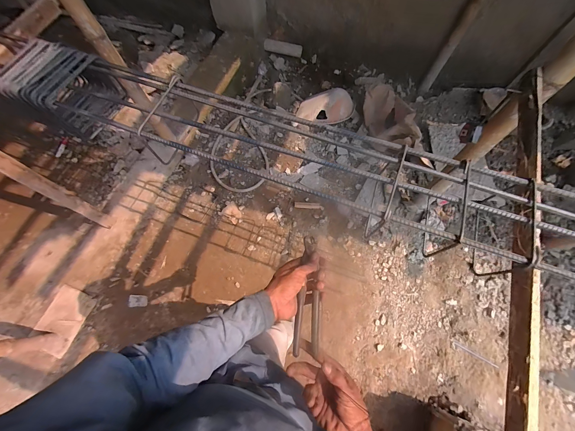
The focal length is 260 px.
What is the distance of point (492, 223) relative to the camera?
1.372m

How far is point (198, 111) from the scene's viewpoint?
5.911ft

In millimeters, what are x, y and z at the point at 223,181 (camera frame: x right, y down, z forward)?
(-399, -215, 1604)

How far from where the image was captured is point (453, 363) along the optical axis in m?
1.147

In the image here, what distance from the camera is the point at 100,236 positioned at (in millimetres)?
1418

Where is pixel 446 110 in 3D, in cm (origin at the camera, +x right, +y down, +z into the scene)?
(122.3, -80.7, 197.1)

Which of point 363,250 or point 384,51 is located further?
point 384,51

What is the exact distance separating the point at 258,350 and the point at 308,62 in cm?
247.2

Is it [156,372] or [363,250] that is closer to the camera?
[156,372]

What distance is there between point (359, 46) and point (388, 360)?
2317 mm

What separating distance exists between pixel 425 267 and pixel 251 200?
1030 mm

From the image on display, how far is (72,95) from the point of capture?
823 mm

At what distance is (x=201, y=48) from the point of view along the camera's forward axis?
86.80 inches

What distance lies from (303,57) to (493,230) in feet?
6.680

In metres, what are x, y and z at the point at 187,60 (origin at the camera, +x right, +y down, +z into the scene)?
(-0.799, -1.242, 2.053)

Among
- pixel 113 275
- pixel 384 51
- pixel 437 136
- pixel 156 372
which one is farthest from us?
pixel 384 51

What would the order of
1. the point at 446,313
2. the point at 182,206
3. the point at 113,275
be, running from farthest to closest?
the point at 182,206 > the point at 113,275 > the point at 446,313

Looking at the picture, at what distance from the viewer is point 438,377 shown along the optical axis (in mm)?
1138

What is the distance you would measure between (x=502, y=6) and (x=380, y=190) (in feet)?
4.928

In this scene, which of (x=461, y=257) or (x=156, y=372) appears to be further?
(x=461, y=257)

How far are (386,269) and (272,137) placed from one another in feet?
3.669

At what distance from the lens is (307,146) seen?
68.30 inches

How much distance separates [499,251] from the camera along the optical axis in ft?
4.273
